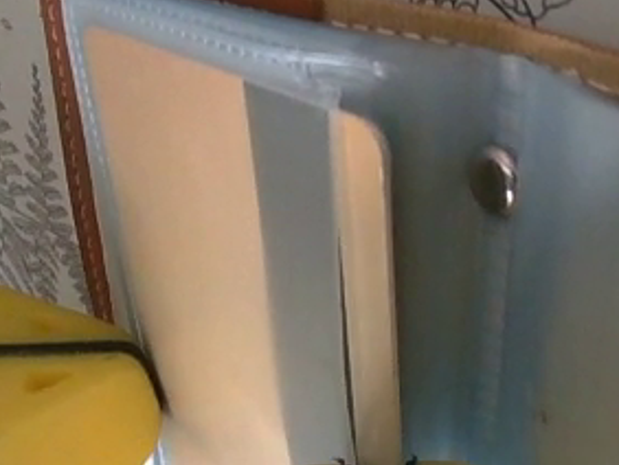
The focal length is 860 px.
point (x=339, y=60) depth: 0.076 meters
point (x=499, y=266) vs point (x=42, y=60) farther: point (x=42, y=60)
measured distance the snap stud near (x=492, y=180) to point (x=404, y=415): 0.027 meters
